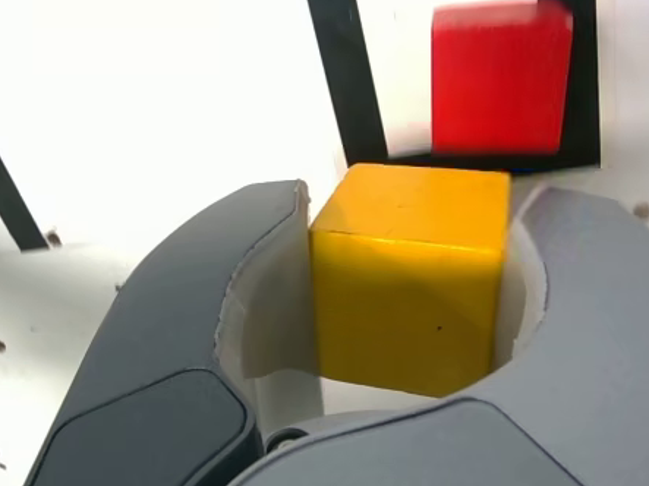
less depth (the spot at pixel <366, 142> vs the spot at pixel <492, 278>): The spot at pixel <492, 278>.
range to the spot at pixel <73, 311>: 32.0 cm.
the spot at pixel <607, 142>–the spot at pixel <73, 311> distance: 27.9 cm.
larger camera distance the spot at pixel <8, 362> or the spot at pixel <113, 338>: The spot at pixel <8, 362>.
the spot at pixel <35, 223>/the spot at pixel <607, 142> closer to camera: The spot at pixel <607, 142>.
